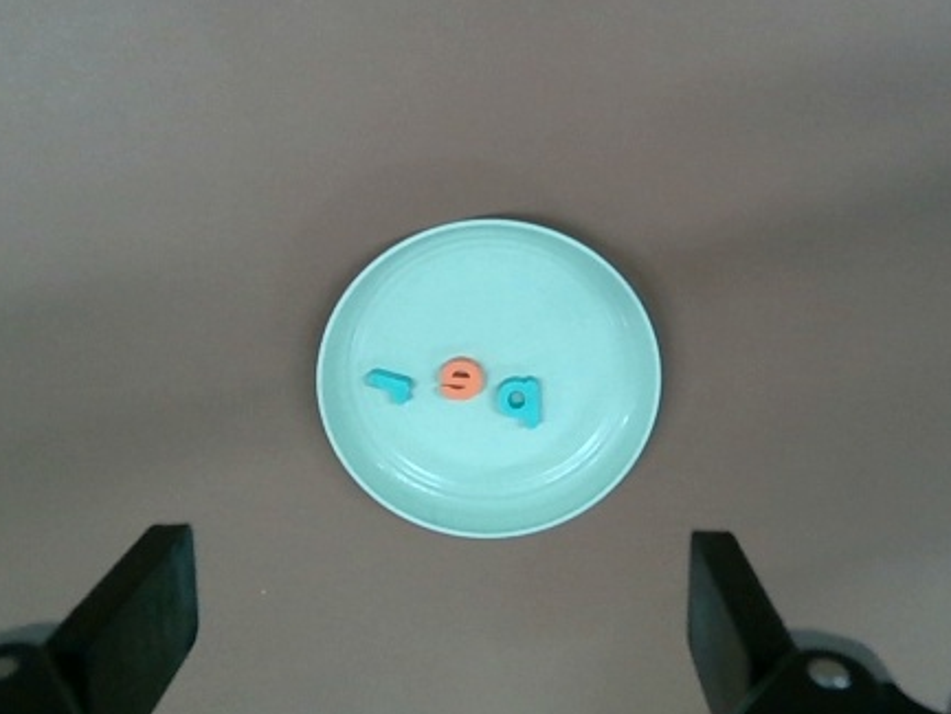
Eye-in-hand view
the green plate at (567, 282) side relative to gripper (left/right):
right
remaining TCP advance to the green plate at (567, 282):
334 millimeters
